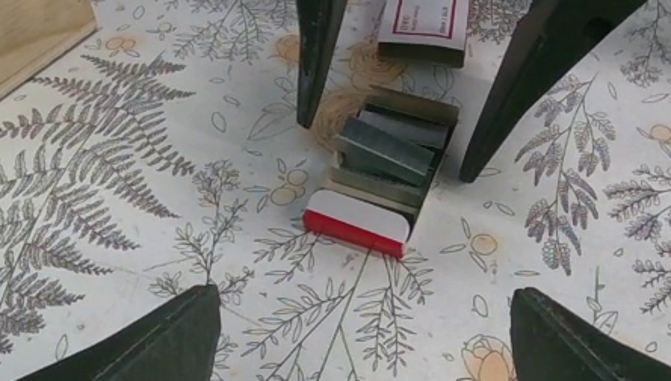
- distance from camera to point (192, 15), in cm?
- Depth: 32.3 centimeters.
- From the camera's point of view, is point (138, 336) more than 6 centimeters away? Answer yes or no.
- Yes.
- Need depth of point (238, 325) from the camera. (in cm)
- The camera is 21.4 centimeters from point (238, 325).
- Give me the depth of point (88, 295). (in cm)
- 22.3 centimeters from the camera.
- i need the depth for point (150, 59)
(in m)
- Depth: 0.302 meters.
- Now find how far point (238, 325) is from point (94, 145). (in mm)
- About 105 millimeters, straight-line.
